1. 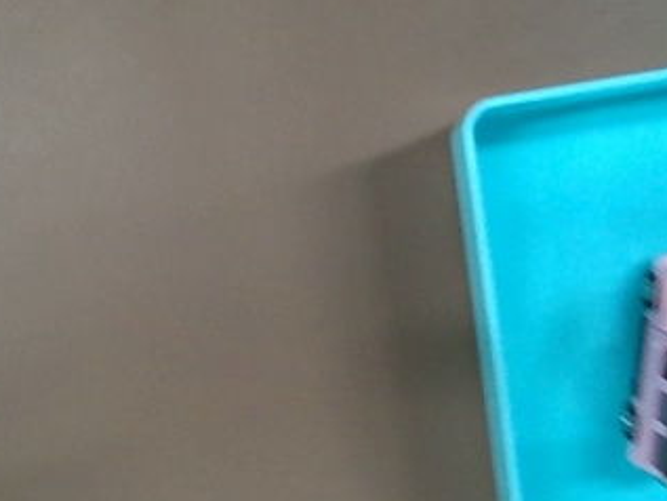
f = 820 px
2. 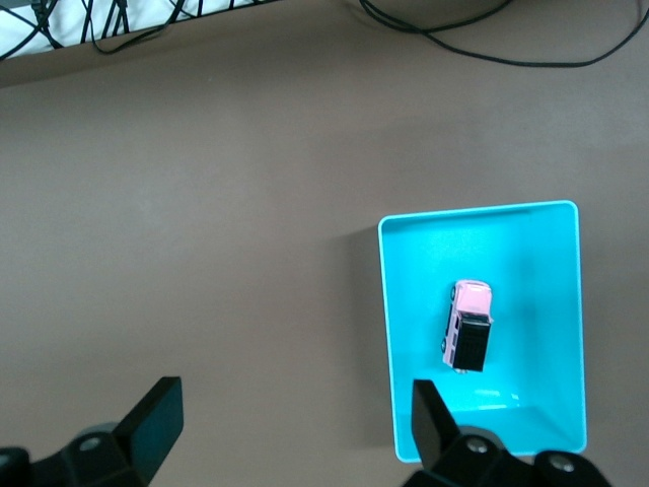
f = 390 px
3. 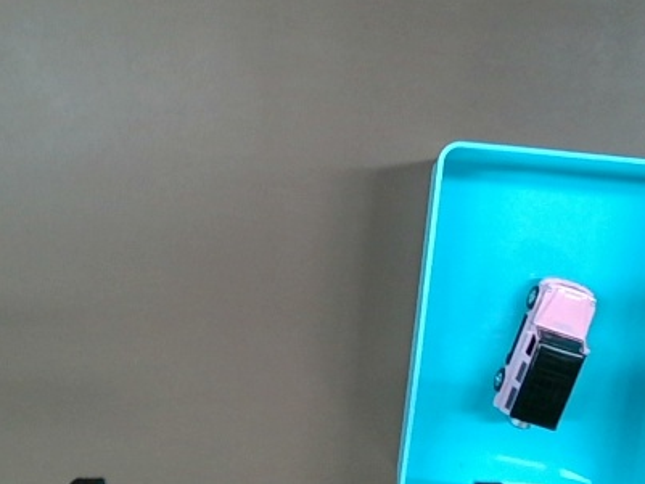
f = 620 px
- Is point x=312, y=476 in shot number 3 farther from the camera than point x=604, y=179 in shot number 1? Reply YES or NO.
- YES.
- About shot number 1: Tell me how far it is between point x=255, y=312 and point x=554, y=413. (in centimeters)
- 19.0 centimeters.
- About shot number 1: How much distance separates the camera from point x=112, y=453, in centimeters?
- 49.9 centimeters.
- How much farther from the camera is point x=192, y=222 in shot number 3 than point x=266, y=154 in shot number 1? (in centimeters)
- 8.1 centimeters.
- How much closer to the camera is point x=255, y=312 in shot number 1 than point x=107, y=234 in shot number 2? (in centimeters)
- 12.0 centimeters.
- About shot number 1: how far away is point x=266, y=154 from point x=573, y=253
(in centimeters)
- 18.9 centimeters.
